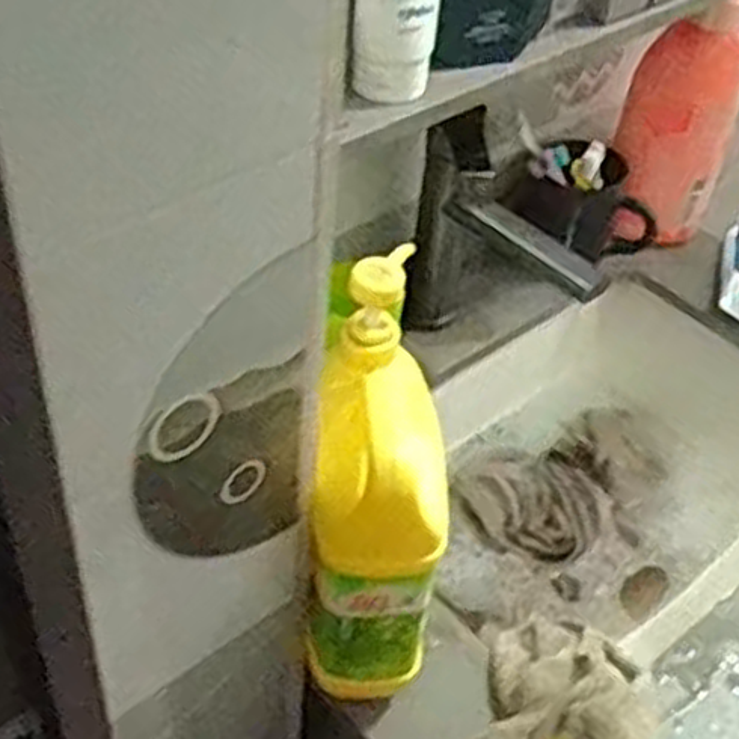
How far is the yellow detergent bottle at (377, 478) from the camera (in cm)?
62.3
